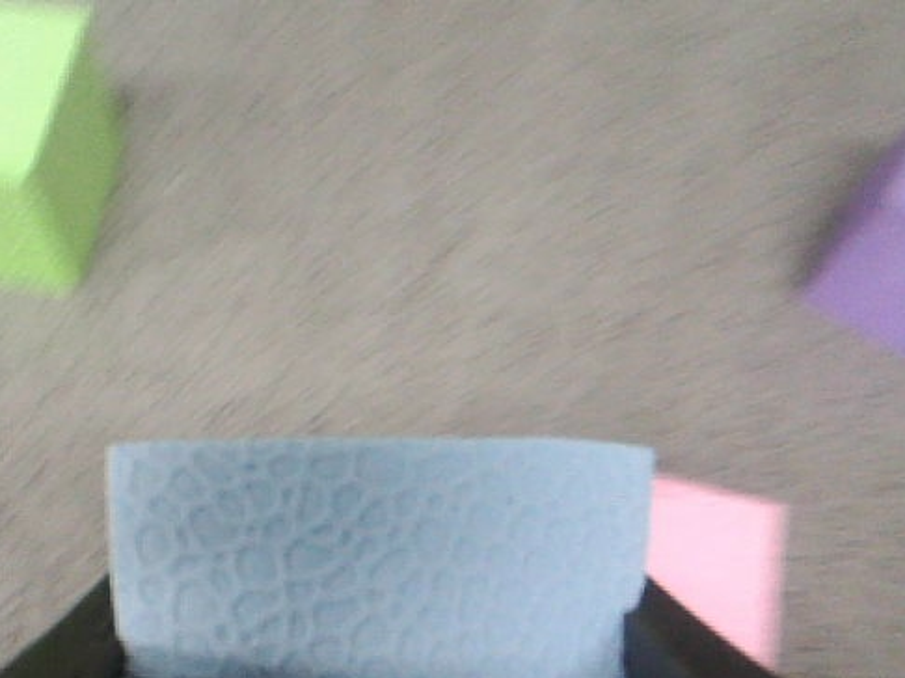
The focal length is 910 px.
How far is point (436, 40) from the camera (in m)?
0.371
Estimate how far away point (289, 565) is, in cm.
9.2
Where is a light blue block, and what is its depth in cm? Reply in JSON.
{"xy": [369, 628], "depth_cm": 9.1}
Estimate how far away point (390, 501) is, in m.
0.092
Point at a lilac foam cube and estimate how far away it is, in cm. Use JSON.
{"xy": [891, 278], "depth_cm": 29.5}
